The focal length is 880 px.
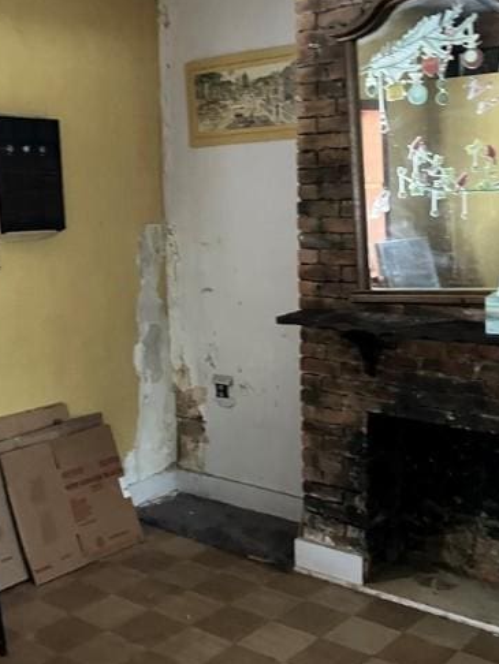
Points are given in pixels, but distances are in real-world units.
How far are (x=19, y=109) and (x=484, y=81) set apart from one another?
1.80 meters

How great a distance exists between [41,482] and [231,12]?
2116mm

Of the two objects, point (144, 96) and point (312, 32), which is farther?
point (144, 96)

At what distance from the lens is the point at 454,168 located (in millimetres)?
2769

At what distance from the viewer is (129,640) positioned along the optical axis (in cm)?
292

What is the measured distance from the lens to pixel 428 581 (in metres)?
3.23

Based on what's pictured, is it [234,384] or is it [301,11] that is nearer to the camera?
[301,11]

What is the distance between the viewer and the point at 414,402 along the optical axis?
3032 millimetres

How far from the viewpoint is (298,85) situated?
314 cm

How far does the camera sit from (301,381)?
3.34 metres

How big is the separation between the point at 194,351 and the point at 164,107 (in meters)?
1.14

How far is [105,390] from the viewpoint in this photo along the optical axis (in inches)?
154

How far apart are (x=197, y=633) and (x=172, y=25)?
2597 mm

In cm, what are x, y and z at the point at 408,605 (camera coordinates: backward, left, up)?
(-310, -54, -94)

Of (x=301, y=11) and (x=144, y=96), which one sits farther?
(x=144, y=96)

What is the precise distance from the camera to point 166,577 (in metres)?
3.37

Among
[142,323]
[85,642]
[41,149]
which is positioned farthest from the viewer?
[142,323]

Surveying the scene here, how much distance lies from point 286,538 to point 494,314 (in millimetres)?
1508

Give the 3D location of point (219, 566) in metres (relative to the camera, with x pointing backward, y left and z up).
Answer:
(-3.45, 0.12, -0.91)

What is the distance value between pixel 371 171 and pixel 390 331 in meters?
0.57

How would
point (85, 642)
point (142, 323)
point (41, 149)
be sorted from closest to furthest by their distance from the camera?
point (85, 642)
point (41, 149)
point (142, 323)

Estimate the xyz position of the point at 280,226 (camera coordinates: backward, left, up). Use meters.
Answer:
(-3.73, -0.13, 0.45)

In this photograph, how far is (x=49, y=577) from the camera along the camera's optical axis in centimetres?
335
